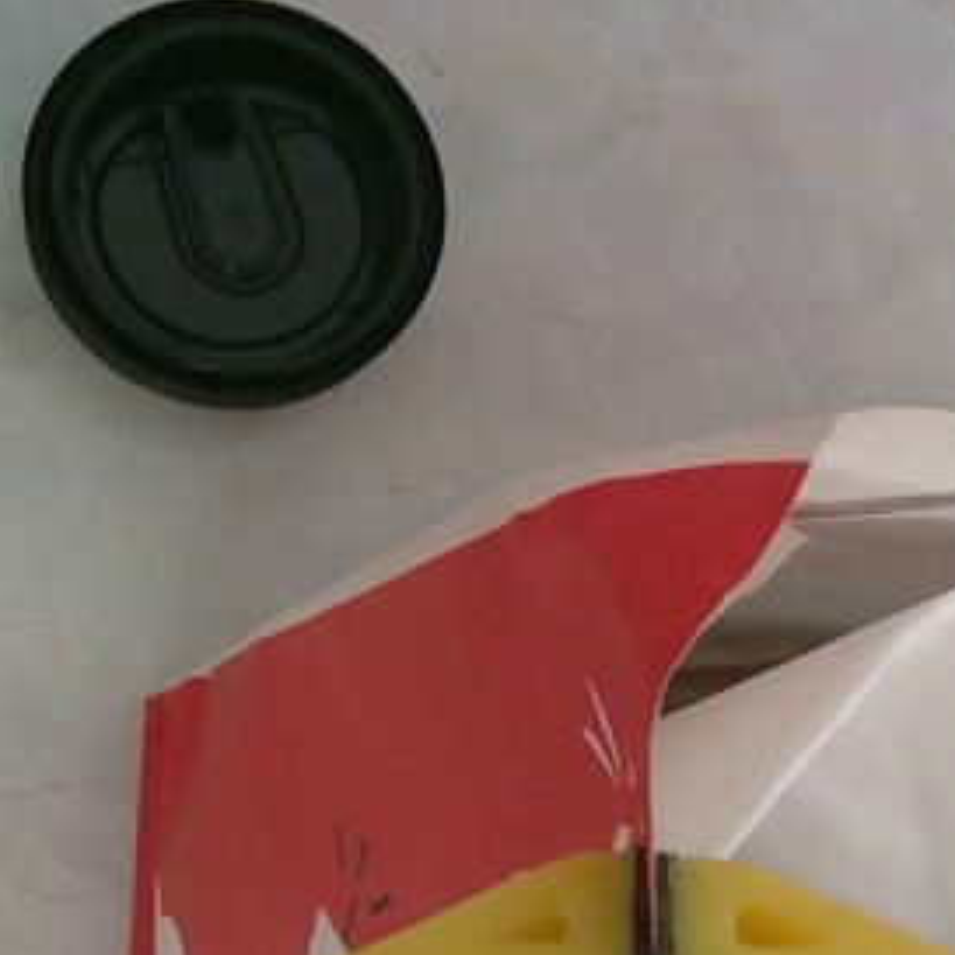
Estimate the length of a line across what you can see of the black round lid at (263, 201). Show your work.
Physical size ~ 8.8 cm
Edges: (26, 201), (442, 201)
Apparent size = 442 - 26 = 416 px
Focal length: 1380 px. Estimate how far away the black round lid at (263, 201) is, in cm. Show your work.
Distance = focal length * physical size / apparent size = 1380 * 8.8 / 416 = 29.2 cm
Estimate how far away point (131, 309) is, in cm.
30.1
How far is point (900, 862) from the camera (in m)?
0.117
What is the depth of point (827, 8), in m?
0.445
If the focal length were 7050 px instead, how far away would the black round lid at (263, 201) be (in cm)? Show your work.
Distance = focal length * physical size / apparent size = 7050 * 8.8 / 416 = 149.1 cm
